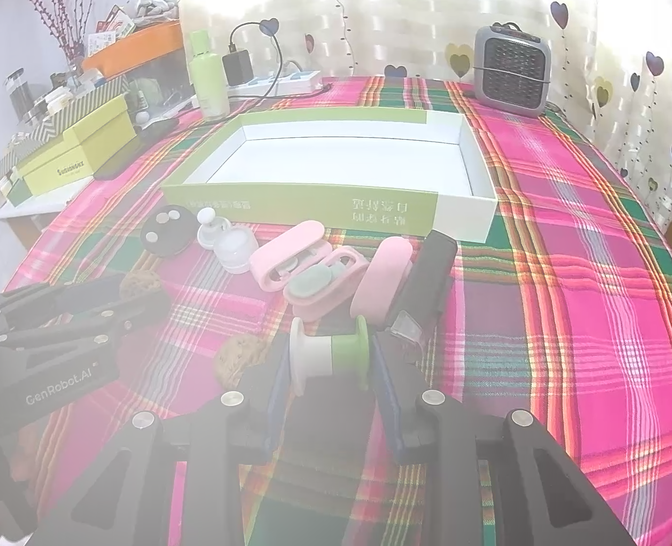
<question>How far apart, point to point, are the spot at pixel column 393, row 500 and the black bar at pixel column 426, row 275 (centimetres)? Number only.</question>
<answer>10.2</answer>
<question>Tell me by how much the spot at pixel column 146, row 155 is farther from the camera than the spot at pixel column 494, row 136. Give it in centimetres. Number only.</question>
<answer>6.4</answer>
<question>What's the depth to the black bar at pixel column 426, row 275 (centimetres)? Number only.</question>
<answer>13.7</answer>
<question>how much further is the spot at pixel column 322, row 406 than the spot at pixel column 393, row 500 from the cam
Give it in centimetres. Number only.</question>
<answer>3.1</answer>
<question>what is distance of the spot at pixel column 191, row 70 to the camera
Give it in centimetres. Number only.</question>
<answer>33.5</answer>
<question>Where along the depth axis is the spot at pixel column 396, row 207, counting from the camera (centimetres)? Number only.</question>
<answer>17.4</answer>
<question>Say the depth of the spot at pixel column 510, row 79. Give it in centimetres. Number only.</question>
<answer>30.8</answer>
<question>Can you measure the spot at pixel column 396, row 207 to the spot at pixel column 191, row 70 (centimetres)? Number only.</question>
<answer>39.7</answer>
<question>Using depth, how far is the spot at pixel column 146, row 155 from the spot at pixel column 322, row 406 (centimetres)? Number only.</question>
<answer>42.2</answer>
